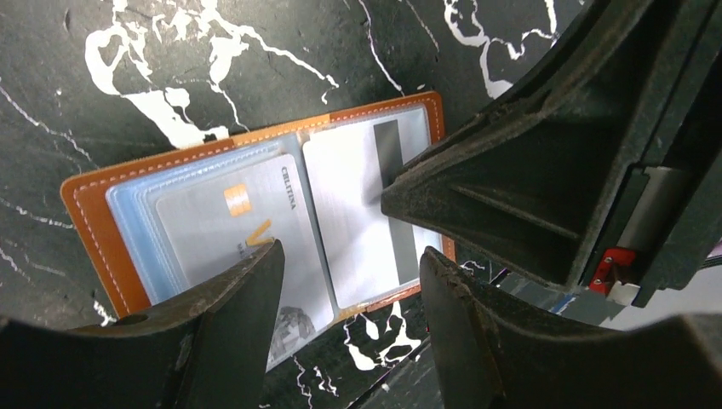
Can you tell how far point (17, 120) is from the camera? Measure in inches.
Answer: 5 in
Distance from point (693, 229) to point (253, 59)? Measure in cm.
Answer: 15 cm
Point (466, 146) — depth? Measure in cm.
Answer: 13 cm
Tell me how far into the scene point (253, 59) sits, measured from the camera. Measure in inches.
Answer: 6 in
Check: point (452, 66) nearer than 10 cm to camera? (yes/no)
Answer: no
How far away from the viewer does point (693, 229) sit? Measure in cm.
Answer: 9 cm
